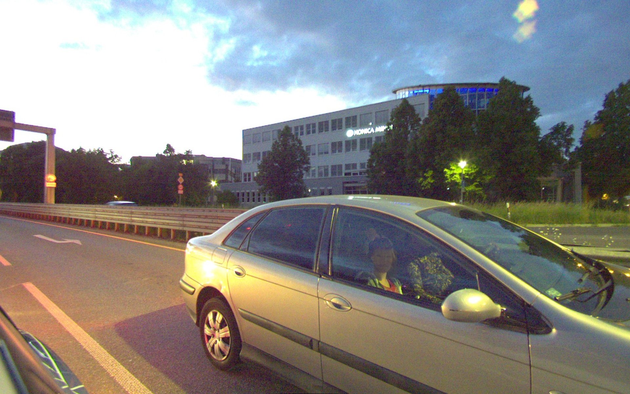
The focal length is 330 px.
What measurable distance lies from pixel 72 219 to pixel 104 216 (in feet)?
22.6

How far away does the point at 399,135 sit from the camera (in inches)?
1346

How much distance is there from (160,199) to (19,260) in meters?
57.9

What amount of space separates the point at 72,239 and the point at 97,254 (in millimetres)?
4592

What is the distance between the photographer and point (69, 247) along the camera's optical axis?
34.0 ft

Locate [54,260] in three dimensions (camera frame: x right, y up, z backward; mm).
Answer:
(-6425, -1566, -8228)

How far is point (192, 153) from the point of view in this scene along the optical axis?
52.6 meters

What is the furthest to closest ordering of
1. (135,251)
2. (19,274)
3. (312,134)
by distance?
(312,134) → (135,251) → (19,274)

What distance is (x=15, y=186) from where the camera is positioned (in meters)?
64.0

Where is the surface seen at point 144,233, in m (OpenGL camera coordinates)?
(-7.11, -1.59, -14.06)

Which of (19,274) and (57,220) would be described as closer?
(19,274)

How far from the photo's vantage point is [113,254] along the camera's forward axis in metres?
8.99

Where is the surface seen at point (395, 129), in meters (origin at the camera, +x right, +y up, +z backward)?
(9.27, 6.99, -35.36)

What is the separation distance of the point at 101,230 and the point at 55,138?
594 inches

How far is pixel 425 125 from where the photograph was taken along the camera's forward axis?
95.8ft

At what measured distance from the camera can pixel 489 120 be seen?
29.9m

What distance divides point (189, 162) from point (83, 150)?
19247 mm

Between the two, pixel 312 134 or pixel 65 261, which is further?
pixel 312 134

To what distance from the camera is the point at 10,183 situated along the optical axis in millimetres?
63429

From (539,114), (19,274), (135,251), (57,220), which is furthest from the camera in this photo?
(539,114)

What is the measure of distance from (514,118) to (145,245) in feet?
110

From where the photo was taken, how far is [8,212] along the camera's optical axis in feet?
98.2

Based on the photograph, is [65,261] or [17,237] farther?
[17,237]
